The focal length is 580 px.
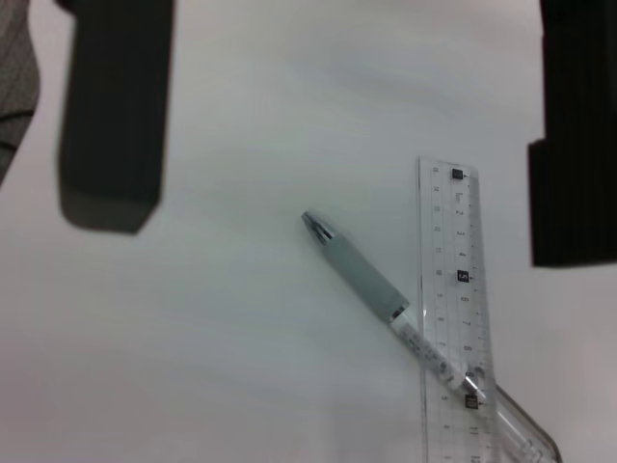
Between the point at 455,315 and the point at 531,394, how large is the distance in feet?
0.135

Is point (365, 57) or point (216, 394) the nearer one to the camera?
point (216, 394)

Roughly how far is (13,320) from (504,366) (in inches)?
7.25

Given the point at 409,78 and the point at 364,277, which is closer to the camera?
the point at 364,277

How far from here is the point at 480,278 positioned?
0.243 metres

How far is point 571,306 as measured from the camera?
0.801ft

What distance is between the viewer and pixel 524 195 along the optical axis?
0.854 feet

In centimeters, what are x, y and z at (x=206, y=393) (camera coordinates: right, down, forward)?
(-3.9, 5.7, 21.0)

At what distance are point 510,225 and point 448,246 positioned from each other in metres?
0.031

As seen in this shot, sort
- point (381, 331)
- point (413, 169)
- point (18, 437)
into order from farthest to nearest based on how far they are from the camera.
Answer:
point (413, 169), point (381, 331), point (18, 437)

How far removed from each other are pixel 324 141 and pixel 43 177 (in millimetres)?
115

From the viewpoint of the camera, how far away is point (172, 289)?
22.2 centimetres

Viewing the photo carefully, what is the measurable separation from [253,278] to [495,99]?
5.68 inches

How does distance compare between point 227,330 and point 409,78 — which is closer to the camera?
point 227,330

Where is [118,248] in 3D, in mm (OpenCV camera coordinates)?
(-75, 6, 225)

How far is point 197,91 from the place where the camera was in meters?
0.255

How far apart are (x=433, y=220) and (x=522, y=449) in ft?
0.309

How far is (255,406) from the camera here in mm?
211

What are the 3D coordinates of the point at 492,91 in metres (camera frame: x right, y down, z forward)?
(0.084, -0.067, 0.279)

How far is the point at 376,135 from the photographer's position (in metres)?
0.260

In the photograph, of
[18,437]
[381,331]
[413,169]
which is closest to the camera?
[18,437]

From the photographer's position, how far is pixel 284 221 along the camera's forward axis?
239 mm

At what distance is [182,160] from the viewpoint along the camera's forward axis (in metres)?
0.242
